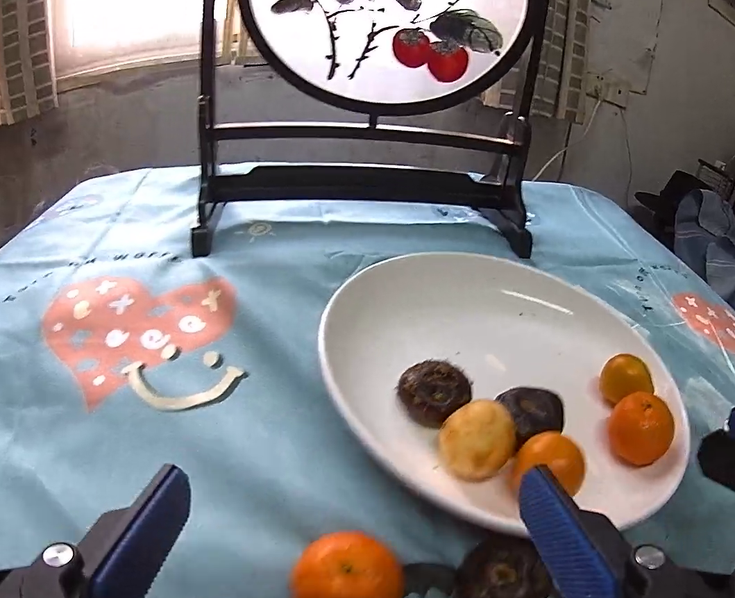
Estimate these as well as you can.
**Question:** Depth reading at the point at (77, 117)?
**Answer:** Close to 84.6 cm.

**Question:** How much more depth does the white plate near (423, 310) have than the point at (331, 427)? Write "not visible" for anything that's not in the picture.
**Answer:** 9.2 cm farther.

**Question:** I want to know how far the point at (333, 555) is from the camera.
**Answer:** The camera is 14.2 cm from the point at (333, 555).

**Question:** Find the black-framed round screen. Give the pixel, then the depth in cm. Write "not visible" for anything that's not in the picture.
**Answer:** (388, 5), 35.7 cm

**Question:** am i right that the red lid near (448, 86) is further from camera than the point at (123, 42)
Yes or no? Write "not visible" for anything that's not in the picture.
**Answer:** not visible

